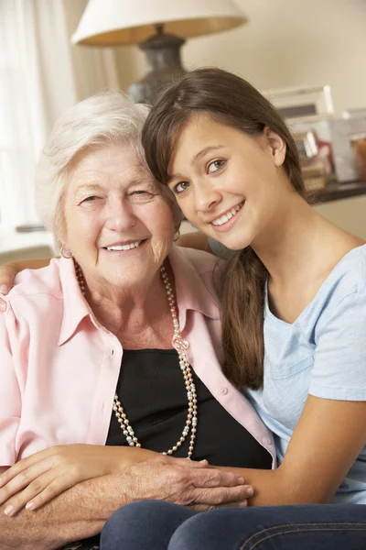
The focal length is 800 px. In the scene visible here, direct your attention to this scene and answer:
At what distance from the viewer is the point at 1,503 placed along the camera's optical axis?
139cm

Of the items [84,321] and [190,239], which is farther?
[190,239]

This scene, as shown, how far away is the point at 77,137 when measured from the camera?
1578 millimetres

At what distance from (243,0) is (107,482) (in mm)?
3078

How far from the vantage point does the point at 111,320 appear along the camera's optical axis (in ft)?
5.54

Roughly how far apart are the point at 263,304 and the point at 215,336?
17 cm

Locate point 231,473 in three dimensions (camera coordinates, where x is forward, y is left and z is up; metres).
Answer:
(1.41, -0.09, -0.35)

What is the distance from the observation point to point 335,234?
56.7 inches

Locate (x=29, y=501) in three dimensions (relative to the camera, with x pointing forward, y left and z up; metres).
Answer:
(1.37, 0.26, -0.39)

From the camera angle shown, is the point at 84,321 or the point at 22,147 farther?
the point at 22,147

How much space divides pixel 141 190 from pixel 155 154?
0.33ft

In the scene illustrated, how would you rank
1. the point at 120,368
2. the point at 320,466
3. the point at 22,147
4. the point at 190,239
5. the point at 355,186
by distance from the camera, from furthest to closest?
the point at 22,147
the point at 355,186
the point at 190,239
the point at 120,368
the point at 320,466

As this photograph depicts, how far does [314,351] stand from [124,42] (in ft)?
7.43

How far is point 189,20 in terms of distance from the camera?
3363 mm

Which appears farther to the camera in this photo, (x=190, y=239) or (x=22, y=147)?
(x=22, y=147)

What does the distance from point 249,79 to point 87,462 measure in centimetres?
291

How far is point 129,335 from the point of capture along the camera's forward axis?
1.68 meters

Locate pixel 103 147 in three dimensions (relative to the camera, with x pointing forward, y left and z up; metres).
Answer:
(1.58, 0.16, 0.25)

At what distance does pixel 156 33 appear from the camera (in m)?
3.28

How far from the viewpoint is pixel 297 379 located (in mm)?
1466

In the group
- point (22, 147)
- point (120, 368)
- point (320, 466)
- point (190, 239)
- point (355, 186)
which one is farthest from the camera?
point (22, 147)

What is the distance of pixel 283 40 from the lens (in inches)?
155

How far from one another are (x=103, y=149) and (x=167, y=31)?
1944mm
